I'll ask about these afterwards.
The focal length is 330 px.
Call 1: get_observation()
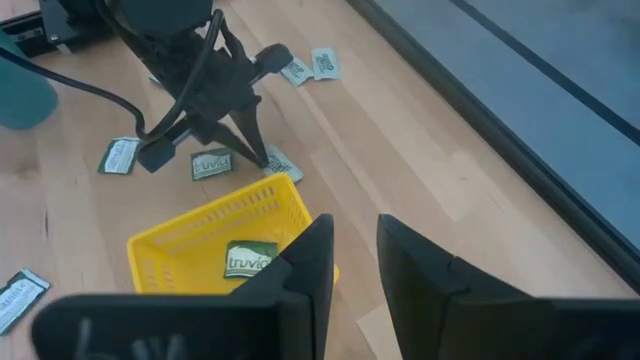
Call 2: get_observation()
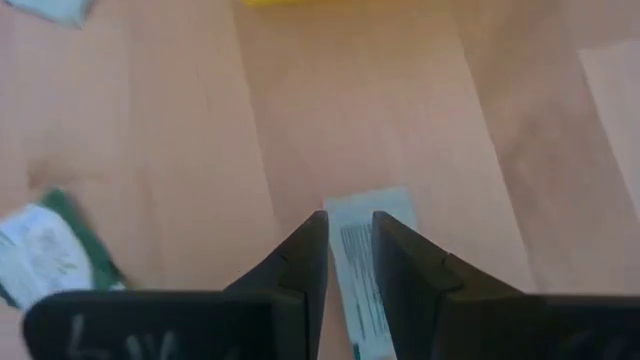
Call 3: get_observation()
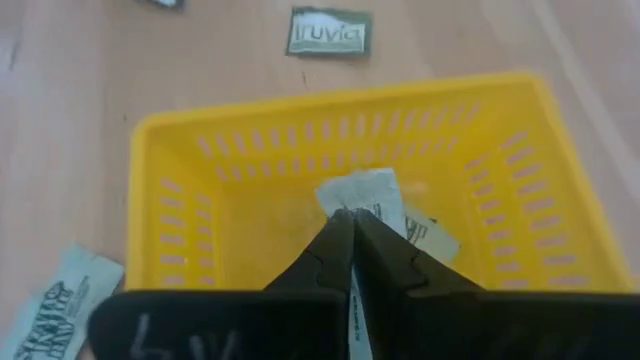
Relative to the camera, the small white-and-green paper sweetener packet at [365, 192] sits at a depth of 4.6 inches.
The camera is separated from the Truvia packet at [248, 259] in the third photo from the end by 12.2 inches.
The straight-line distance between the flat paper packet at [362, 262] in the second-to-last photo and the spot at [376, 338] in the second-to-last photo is 1.1 inches.
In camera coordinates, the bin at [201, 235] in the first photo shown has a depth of 12.2 inches.
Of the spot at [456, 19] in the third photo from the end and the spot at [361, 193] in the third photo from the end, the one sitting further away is the spot at [456, 19] in the third photo from the end.
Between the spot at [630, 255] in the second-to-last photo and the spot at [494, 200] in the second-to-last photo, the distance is 2.2 inches.
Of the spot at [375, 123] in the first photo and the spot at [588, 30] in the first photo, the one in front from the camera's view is the spot at [375, 123] in the first photo.
